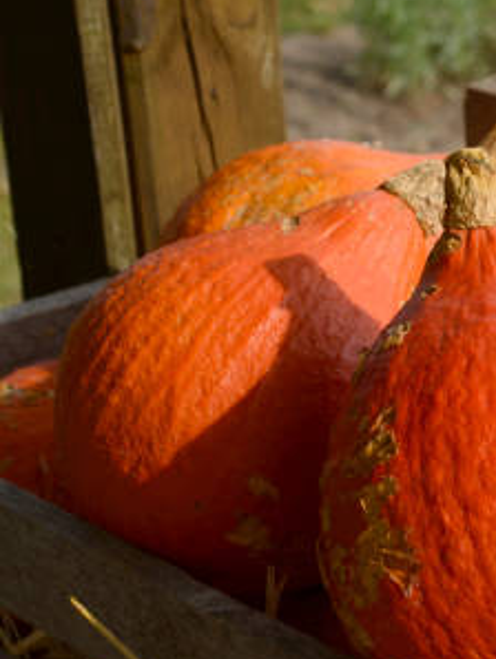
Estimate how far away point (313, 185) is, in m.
1.28
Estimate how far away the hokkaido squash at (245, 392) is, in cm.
111.2
